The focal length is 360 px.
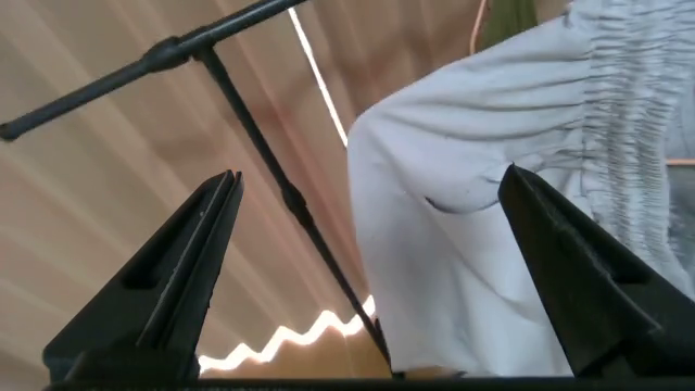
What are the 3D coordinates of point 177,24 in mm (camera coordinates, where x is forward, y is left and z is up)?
(631, 297, 310)

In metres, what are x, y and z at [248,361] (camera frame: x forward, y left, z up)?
(1.412, 0.380, -0.660)

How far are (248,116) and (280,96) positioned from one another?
0.881 feet

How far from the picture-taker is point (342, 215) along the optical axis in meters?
1.032

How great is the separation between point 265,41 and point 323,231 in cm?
55.5

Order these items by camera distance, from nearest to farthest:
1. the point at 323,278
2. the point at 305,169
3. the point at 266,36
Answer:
1. the point at 266,36
2. the point at 305,169
3. the point at 323,278

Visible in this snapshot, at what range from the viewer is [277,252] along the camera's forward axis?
1.103 meters

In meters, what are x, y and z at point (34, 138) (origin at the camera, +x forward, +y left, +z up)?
(0.708, 0.623, 0.118)

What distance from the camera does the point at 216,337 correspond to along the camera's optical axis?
130.7cm

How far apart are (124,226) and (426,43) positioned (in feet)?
2.796

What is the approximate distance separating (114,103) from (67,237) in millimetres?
411

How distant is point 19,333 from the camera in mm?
1074

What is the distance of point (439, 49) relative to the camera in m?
0.785

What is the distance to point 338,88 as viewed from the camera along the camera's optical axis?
786mm

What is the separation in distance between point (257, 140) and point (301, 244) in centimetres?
56.8

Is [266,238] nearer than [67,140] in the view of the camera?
No

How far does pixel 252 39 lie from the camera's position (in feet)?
2.265

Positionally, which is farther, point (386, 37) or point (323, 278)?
point (323, 278)

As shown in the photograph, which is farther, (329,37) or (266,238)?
(266,238)

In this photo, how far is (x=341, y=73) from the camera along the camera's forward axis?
2.517 ft

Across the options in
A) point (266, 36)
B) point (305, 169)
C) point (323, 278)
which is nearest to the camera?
point (266, 36)

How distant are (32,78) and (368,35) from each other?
640 mm

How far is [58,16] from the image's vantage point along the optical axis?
0.586 metres
